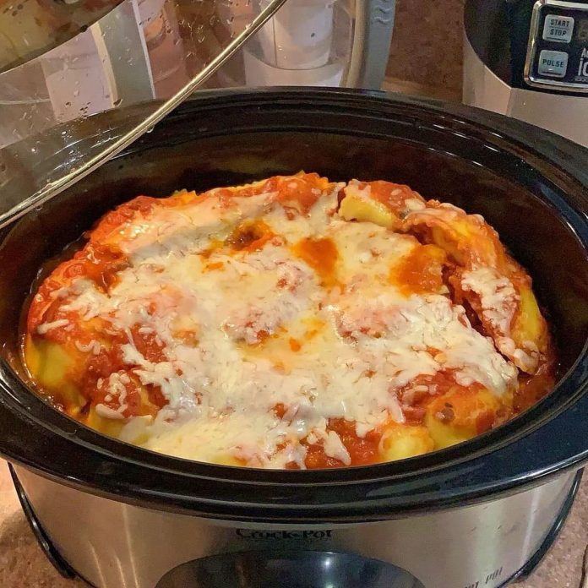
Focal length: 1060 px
<question>Estimate the camera's range to the crock-pot logo text at <282, 535>.</question>
<answer>54.2 cm</answer>
<question>What is the longest dimension of the crock-pot logo text at <282, 535>?</question>
<answer>4.8 cm</answer>
